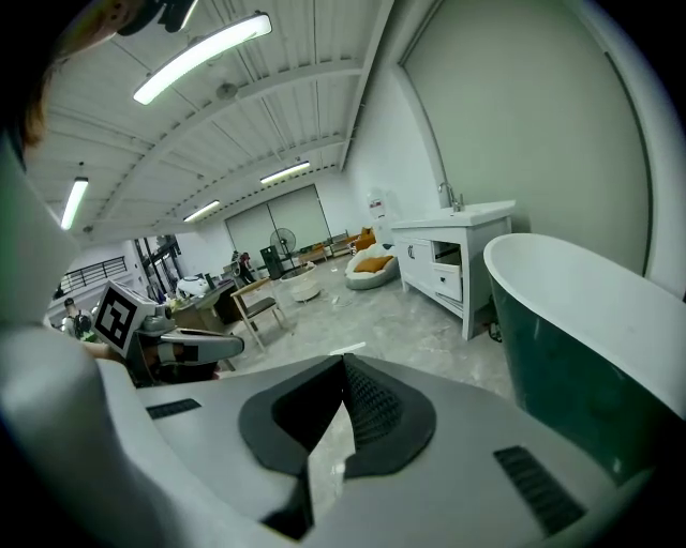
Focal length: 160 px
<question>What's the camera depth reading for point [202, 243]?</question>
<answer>The camera is 4.34m from point [202, 243].</answer>
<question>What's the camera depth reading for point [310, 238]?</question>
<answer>The camera is 5.05m from point [310, 238].</answer>
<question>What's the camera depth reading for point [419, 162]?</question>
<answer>The camera is 1.38m from point [419, 162].</answer>
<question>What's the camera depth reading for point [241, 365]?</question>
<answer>The camera is 1.31m from point [241, 365].</answer>
